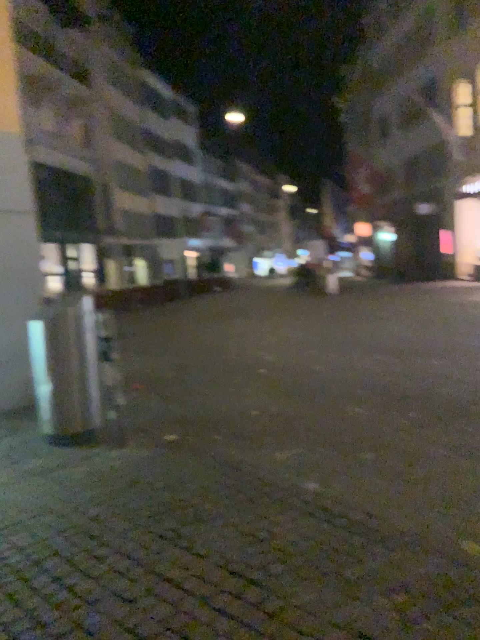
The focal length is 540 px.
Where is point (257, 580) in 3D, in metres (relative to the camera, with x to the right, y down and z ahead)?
(0.09, 1.24, 2.51)

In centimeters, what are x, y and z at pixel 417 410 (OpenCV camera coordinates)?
(157, 85, 476)

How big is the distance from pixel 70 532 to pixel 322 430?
216cm

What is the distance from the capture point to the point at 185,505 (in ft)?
10.9

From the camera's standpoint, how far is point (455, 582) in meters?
2.39

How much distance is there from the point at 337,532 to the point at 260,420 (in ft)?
6.50

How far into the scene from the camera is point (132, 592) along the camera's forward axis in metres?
2.49

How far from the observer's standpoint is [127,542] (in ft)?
9.57

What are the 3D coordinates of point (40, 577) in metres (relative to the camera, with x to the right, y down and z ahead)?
(-0.99, 1.31, 2.68)

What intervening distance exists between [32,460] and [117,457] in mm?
717

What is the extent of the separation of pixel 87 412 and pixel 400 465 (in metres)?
2.59

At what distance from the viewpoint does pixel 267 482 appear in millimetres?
3551

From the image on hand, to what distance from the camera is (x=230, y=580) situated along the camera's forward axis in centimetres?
252

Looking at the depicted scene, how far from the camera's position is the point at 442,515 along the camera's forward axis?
2.96 m

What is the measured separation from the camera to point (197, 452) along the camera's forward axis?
4168 millimetres

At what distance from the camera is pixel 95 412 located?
15.3ft
